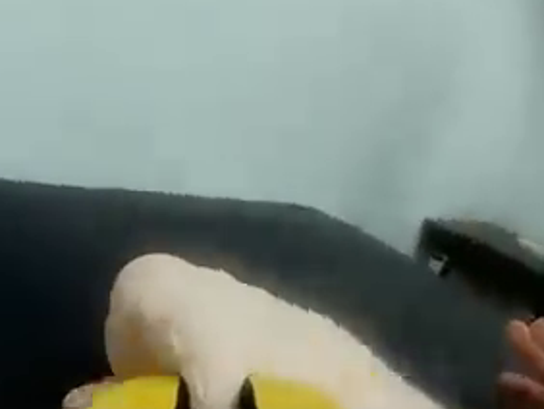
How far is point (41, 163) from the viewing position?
47.7 cm

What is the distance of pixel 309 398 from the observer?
0.311 ft

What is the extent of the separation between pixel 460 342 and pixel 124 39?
563 mm

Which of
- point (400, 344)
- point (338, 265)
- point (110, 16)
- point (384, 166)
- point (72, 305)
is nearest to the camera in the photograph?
point (72, 305)

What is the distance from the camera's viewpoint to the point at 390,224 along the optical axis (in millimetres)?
1172

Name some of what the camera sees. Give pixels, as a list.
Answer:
- pale peach towel [255, 346]

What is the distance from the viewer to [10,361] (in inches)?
7.25

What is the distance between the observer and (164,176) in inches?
24.52

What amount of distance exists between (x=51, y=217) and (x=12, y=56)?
0.684ft

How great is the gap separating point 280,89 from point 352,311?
17.25 inches

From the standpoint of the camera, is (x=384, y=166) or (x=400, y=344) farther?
(x=384, y=166)

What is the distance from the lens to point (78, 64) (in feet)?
1.509

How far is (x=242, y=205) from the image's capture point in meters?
0.696

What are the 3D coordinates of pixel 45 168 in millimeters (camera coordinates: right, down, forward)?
(-301, -46, 484)

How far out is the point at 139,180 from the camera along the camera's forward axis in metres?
0.594

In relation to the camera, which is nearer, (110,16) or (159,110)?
(110,16)

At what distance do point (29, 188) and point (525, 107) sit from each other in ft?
6.810

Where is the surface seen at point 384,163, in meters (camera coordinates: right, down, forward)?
(0.293, -0.105, 1.026)
